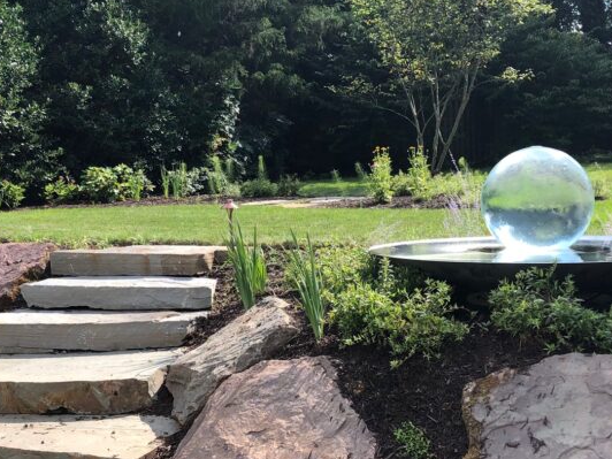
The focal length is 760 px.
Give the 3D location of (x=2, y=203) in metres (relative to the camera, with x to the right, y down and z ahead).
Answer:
(-4.42, -0.38, 10.90)

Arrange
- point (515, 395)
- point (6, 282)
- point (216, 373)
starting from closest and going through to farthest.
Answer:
point (515, 395)
point (216, 373)
point (6, 282)

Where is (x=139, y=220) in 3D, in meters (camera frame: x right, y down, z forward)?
(-1.76, -0.10, 7.97)

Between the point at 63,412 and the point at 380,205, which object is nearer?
the point at 63,412

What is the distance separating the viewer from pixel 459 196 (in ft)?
30.3

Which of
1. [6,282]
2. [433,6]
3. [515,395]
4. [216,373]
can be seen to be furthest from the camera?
[433,6]

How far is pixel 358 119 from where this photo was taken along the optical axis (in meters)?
18.8

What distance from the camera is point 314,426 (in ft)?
10.7

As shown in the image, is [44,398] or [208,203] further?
[208,203]

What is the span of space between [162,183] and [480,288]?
9.82 metres

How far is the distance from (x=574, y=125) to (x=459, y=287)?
53.0ft

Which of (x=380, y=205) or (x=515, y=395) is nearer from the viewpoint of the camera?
(x=515, y=395)

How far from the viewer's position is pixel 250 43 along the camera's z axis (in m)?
16.5

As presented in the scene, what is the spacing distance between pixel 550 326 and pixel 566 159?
0.90m

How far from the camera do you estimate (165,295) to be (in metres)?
4.78

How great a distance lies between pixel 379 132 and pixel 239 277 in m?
15.2

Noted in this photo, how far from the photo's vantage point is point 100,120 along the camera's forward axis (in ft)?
43.2

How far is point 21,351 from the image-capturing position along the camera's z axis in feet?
15.5

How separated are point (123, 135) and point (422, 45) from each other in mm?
5770

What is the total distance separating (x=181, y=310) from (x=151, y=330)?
276 mm

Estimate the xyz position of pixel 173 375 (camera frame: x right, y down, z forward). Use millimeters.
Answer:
(-694, 763, 3915)

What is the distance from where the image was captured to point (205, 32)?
1613 centimetres

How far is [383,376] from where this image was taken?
11.4ft
